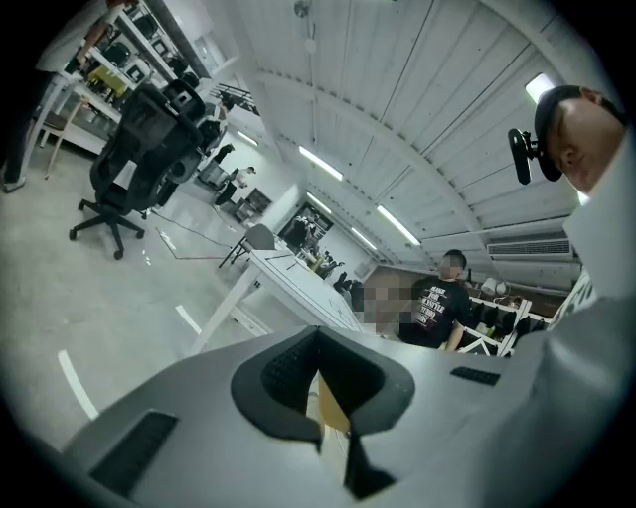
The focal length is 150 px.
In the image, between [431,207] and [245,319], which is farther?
[431,207]

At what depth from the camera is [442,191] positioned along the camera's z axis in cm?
166.9

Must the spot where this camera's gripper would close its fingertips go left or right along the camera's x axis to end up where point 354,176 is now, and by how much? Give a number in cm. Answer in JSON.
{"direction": "right", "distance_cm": 91.9}

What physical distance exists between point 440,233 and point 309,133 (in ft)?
12.21

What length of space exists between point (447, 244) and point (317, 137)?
3819mm

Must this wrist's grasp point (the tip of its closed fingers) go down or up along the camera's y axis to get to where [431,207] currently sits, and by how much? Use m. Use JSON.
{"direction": "up", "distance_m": 0.910}

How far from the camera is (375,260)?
4605 mm

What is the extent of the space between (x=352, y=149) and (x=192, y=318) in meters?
3.51

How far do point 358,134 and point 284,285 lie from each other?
9.453 feet

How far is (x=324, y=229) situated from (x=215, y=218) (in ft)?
10.02

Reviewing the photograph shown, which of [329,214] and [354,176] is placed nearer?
[354,176]

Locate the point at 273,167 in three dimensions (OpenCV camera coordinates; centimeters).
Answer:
(-136.0, -274.2, 429.4)

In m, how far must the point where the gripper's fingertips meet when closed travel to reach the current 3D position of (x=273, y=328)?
0.56

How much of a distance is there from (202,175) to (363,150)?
15.921ft

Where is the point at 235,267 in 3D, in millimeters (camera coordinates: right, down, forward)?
(-1207, 210, 2060)

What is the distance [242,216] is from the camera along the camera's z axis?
175.22 inches

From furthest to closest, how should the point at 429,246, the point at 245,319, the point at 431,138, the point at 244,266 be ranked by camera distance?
the point at 429,246 > the point at 244,266 > the point at 431,138 > the point at 245,319

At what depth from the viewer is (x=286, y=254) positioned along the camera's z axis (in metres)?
0.96

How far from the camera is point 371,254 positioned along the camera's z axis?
463.5 cm

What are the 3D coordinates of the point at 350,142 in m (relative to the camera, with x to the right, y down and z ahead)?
(0.648, -2.147, 2.477)

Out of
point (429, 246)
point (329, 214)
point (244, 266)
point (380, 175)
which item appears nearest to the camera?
point (244, 266)

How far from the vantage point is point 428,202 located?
91.52 inches

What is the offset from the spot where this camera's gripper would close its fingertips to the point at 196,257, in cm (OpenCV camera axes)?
(-141.4, -0.4, 137.3)

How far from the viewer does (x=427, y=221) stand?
275.4 cm

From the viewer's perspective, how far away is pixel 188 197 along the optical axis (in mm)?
2793

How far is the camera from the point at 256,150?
4.22 meters

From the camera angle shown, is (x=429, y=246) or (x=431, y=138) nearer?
(x=431, y=138)
